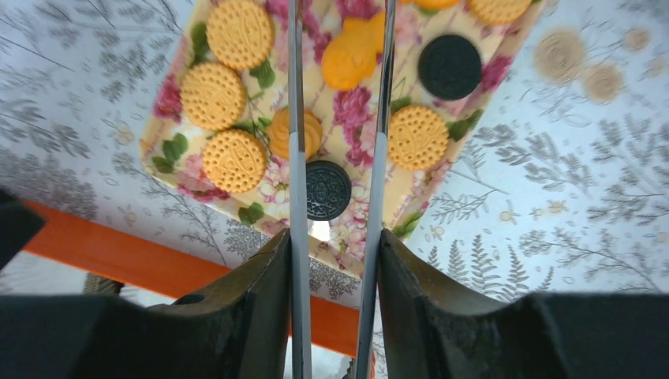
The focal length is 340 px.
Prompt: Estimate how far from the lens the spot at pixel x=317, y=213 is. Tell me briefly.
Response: 0.261 meters from the camera.

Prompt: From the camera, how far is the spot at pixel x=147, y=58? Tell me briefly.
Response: 0.255 meters from the camera.

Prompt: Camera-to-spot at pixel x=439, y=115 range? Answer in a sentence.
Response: It's roughly 0.250 meters from the lens.

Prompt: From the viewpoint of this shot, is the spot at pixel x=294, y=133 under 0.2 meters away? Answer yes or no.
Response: yes

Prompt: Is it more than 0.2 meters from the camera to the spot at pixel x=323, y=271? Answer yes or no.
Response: yes

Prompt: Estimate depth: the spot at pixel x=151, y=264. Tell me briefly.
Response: 0.250 meters, roughly.

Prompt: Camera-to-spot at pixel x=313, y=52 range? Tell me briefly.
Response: 0.250 meters, roughly.

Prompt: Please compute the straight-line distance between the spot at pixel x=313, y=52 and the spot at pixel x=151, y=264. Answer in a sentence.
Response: That's roughly 0.196 meters.

